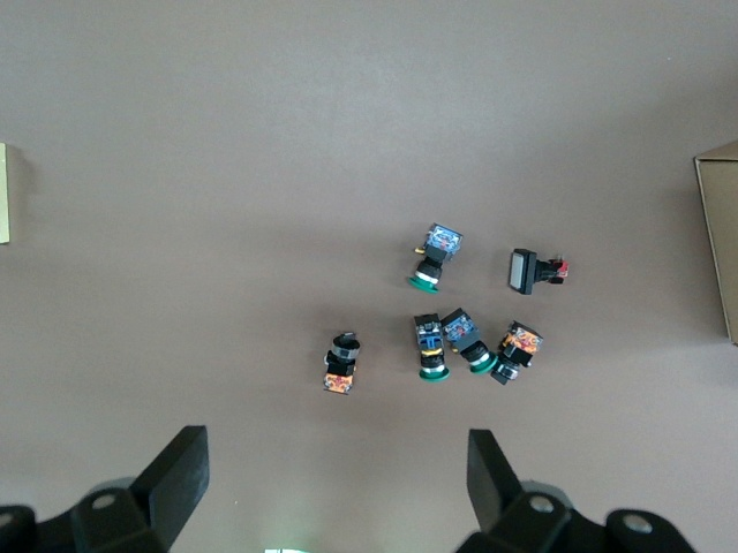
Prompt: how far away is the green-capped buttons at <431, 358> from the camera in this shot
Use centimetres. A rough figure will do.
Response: 55

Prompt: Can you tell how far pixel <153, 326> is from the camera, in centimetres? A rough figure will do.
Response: 58

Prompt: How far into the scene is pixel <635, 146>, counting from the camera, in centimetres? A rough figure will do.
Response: 51

